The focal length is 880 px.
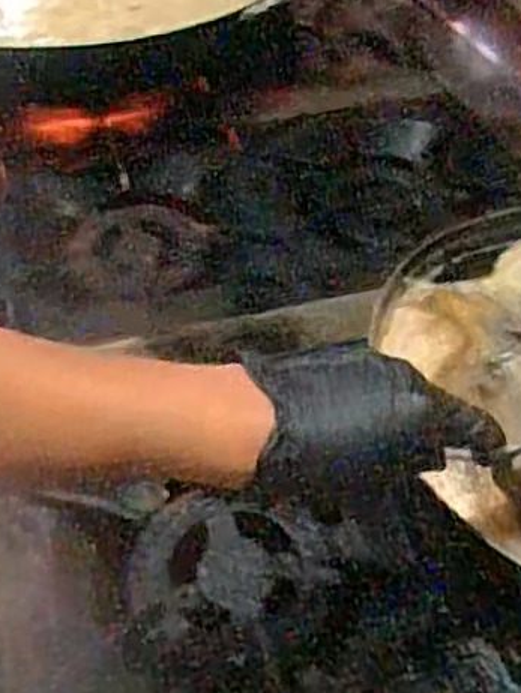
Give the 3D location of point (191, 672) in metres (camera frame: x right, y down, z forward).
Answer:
(-0.039, 0.179, 0.540)

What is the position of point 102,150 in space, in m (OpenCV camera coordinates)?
(-0.185, -0.229, 1.002)

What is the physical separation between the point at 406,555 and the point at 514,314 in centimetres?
21.0

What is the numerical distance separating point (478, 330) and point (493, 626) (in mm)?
208

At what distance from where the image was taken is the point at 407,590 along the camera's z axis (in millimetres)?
548

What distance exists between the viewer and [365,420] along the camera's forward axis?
16.42 inches

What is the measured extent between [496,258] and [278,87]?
38.6cm

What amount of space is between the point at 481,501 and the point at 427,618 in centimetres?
7.1

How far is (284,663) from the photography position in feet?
1.772

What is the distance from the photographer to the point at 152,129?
3.232 ft

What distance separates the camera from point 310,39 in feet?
3.157

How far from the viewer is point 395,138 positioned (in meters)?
0.970

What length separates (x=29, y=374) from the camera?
379mm

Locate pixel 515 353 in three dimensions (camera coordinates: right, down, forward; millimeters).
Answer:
(181, 3, 637)

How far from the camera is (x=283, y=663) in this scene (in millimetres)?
541

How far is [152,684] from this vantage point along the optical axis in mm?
534

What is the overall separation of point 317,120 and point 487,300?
1.243 feet
